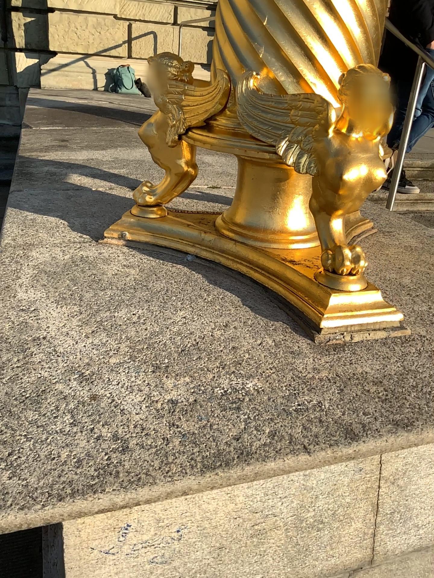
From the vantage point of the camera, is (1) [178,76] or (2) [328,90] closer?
(2) [328,90]

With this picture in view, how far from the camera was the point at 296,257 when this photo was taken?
1.12 m

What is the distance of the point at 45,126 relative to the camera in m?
3.01

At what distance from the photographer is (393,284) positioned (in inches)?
47.9

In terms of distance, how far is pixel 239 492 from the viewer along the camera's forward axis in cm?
88

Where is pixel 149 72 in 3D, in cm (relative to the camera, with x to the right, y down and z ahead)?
(-17, -52, 119)

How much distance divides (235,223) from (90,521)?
0.76m

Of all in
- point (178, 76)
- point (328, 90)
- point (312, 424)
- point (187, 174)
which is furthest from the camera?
point (187, 174)

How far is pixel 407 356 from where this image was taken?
923 mm

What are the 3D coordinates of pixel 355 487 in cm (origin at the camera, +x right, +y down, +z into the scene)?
(28, 42, 98)

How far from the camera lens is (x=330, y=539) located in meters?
1.01

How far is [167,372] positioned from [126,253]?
0.55 m

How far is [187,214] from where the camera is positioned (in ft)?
4.55

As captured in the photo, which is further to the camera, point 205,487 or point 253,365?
point 253,365

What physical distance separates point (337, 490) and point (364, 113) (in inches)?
29.1

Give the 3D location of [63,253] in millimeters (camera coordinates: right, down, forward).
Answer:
(-400, -78, 1258)

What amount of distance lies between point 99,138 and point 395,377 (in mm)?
2379

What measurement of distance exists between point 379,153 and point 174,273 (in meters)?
0.54

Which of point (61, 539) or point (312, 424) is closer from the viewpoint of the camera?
point (312, 424)

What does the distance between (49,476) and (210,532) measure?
15.7 inches

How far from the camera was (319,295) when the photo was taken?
0.99 metres

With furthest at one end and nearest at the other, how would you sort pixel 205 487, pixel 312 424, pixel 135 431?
pixel 312 424
pixel 135 431
pixel 205 487

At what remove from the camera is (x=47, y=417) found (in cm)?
70
